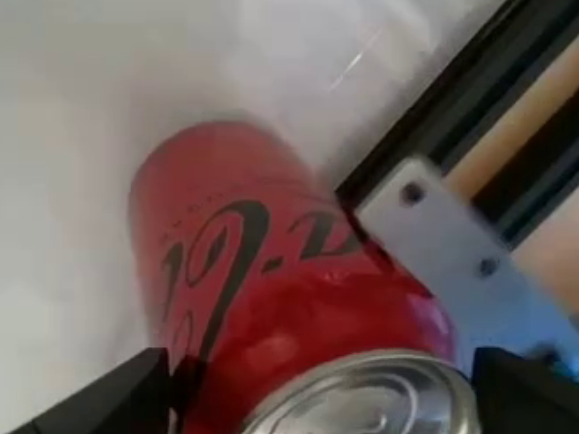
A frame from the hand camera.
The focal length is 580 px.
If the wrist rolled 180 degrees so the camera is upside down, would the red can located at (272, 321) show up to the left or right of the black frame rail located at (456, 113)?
Right.

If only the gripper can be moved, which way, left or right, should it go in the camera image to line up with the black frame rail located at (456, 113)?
Right.

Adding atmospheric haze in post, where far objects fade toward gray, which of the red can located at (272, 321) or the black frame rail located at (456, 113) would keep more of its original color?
The red can.

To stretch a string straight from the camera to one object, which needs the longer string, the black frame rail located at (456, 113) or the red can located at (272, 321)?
The black frame rail.

